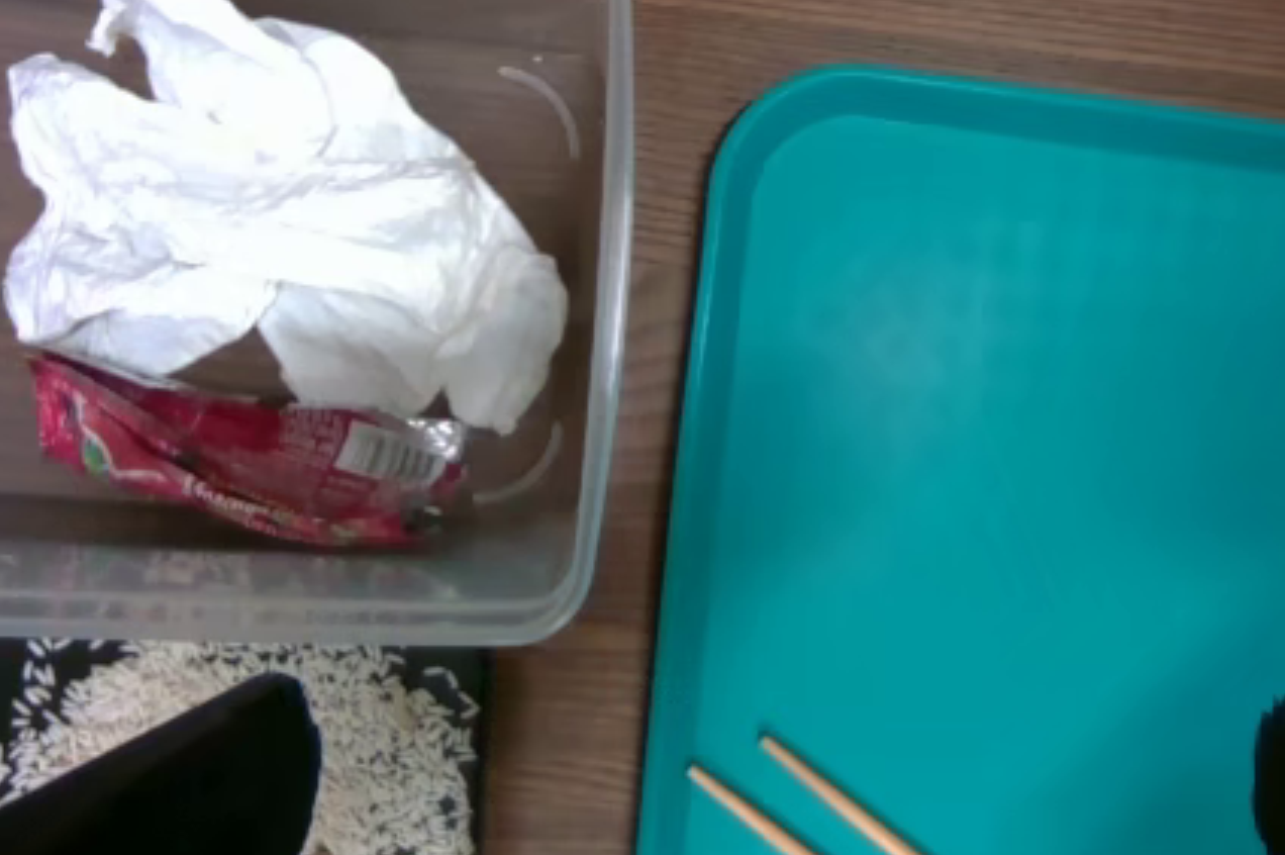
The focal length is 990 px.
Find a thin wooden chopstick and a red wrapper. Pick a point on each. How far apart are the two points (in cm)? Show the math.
Thin wooden chopstick: at (810, 777), depth ≈ 34.5 cm
Red wrapper: at (319, 474), depth ≈ 30.8 cm
Offset in the image plane ≈ 19.0 cm
Depth offset = 34.5 - 30.8 = 3.7 cm
Distance = sqrt(offset in the image plane^2 + depth offset^2) = sqrt(19.0^2 + 3.7^2) = 19.4 cm
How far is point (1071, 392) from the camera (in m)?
0.351
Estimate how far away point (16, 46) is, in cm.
31.1
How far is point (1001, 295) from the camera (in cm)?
34.8
